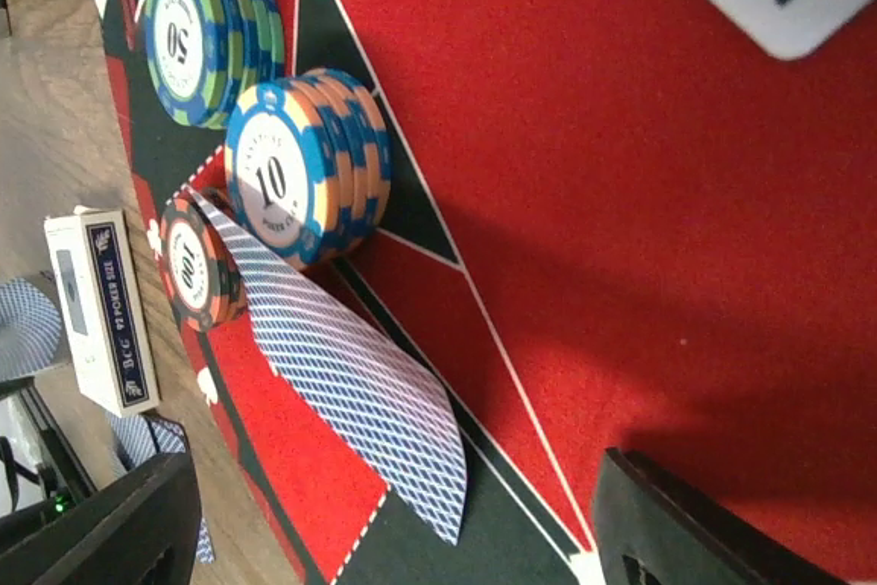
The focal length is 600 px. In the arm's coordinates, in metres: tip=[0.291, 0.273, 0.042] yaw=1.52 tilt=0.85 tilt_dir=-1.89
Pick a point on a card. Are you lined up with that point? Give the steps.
Card: at (791, 14)
Going straight down, the gripper lands at: (501, 431)
Offset right in the image ≈ 0.040 m
Offset up in the image ≈ 0.068 m
Image right, in the arm's axes = (cos(yaw), sin(yaw)) = (cos(1.52), sin(1.52)) = (0.051, 0.999)
Image up, in the arm's axes = (-sin(yaw), cos(yaw)) = (-0.999, 0.051)
Move = offset right × image right + offset up × image up = 0.040 × (0.051, 0.999) + 0.068 × (-0.999, 0.051) = (-0.066, 0.043) m
Goal = tip + move = (0.291, 0.273) + (-0.066, 0.043) = (0.225, 0.316) m
Length of the move = √((-0.066)² + 0.043²) = 0.079 m
Lined up (within 0.02 m)? 0.079 ≥ 0.02, so no
